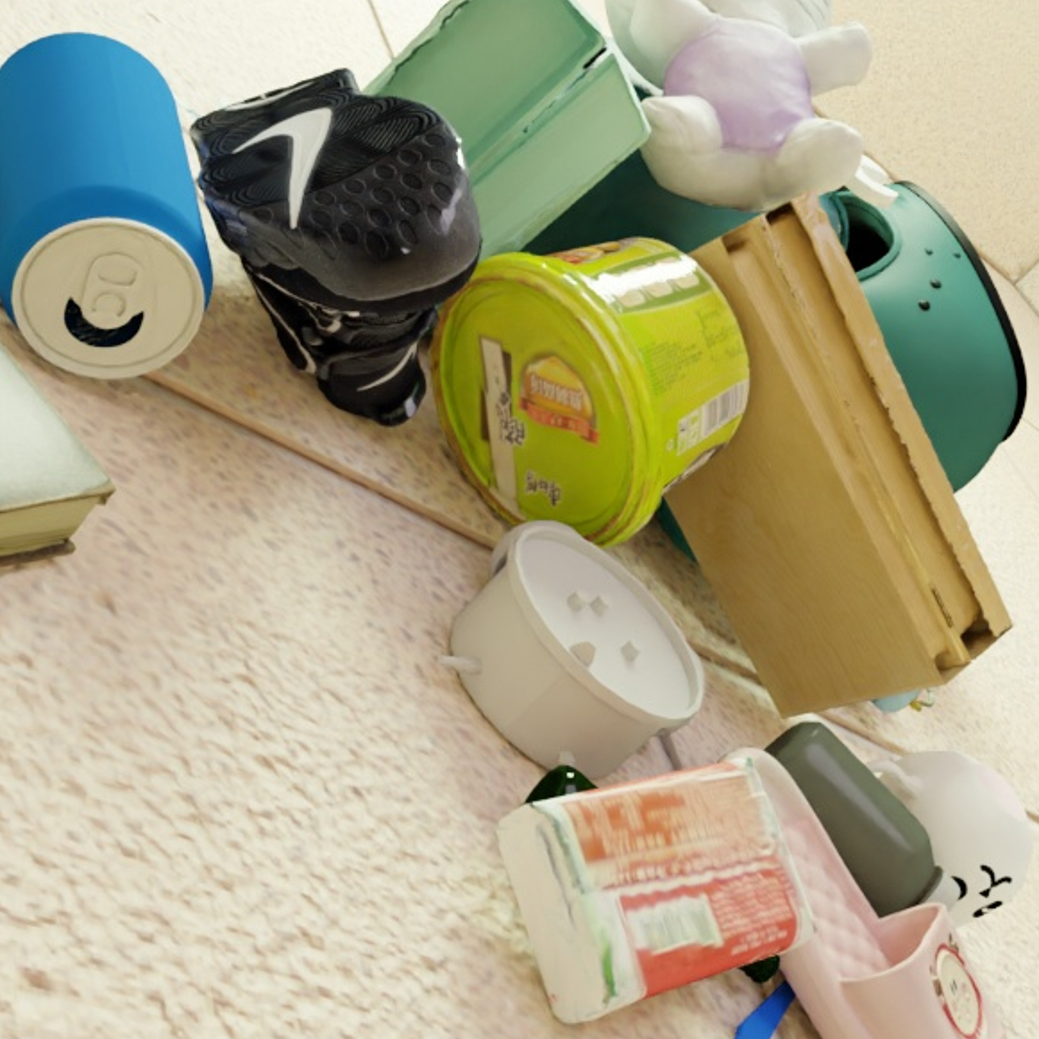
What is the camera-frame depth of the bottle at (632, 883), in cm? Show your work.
Edges: (521, 917), (779, 837)
Physical size parallel to the image plane ~ 10.7 cm
Size in pixels = sqrt((779 - 521)**2 + (917 - 837)**2) = 270 px
Focal length ~ 1640 px
Distance from the camera = focal length * physical size / size in pixels = 1640 * 10.7 / 270 = 65.0 cm
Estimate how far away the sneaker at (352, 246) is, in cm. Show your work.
Edges: (348, 70), (350, 413)
Physical size parallel to the image plane ~ 15.0 cm
Size in pixels = sqrt((350 - 348)**2 + (413 - 70)**2) = 343 px
Distance from the camera = focal length * physical size / size in pixels = 1640 * 15.0 / 343 = 71.7 cm
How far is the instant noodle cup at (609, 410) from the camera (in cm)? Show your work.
Edges: (432, 386), (750, 386)
Physical size parallel to the image plane ~ 15.4 cm
Size in pixels = 750 - 432 = 318 px
Distance from the camera = focal length * physical size / size in pixels = 1640 * 15.4 / 318 = 79.4 cm
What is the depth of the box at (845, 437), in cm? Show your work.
Edges: (708, 246), (905, 698)
Physical size parallel to the image plane ~ 25.7 cm
Size in pixels = sqrt((905 - 708)**2 + (698 - 246)**2) = 493 px
Distance from the camera = focal length * physical size / size in pixels = 1640 * 25.7 / 493 = 85.5 cm
